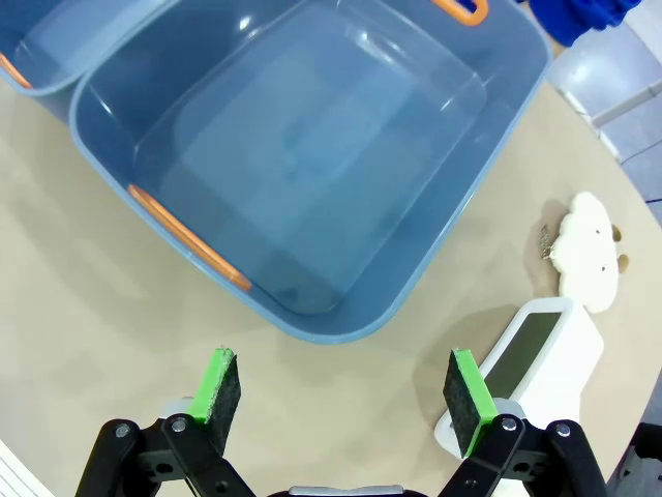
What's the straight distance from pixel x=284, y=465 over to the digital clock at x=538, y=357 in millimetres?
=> 189 millimetres
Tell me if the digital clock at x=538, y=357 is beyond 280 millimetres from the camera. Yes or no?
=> no
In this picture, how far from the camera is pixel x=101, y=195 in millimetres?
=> 239 millimetres
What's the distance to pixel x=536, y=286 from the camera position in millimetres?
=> 289 millimetres
